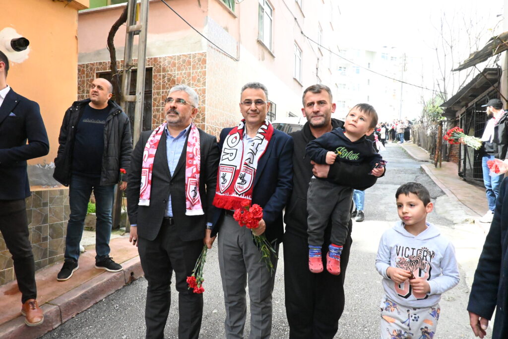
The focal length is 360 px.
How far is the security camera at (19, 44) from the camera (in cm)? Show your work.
Edge pixels: (10, 44), (29, 44)
Real size ≈ 22.0 cm
Size in pixels = 29 - 10 = 19 px
Depth = focal length × real size / size in pixels = 360 × 22.0 / 19 = 416.8 cm
